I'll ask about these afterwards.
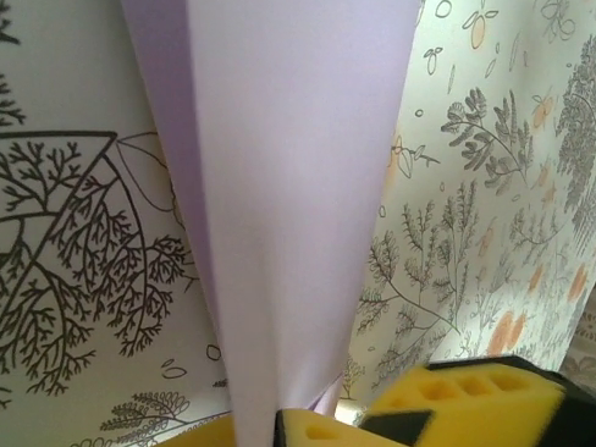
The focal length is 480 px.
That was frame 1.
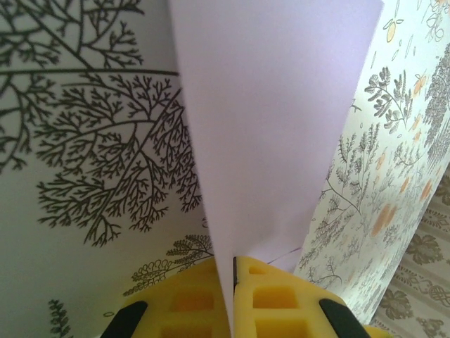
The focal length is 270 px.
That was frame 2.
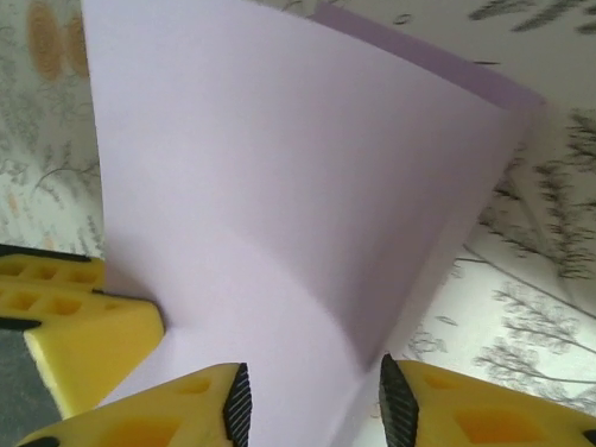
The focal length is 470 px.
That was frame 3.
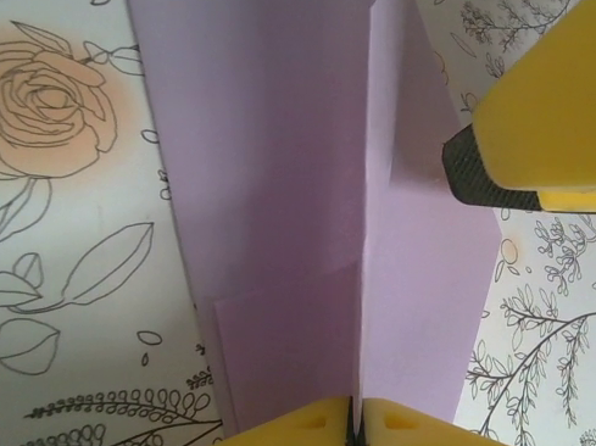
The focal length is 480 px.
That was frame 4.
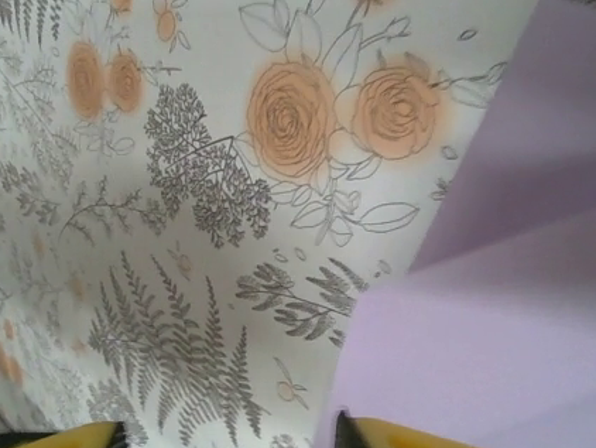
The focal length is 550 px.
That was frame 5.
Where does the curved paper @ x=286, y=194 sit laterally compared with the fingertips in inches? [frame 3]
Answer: 0.3 inches to the left.
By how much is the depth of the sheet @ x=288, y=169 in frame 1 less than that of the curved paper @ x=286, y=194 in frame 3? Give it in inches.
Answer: 1.6 inches.
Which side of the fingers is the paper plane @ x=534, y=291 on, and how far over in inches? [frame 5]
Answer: 3.0 inches to the right.
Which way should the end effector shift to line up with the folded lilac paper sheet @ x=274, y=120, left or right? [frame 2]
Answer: Right.
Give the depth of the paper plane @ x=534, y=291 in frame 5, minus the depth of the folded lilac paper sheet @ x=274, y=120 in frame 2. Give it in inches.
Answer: 1.5 inches.
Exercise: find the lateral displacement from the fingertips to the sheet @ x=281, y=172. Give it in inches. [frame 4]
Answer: 0.7 inches to the left.
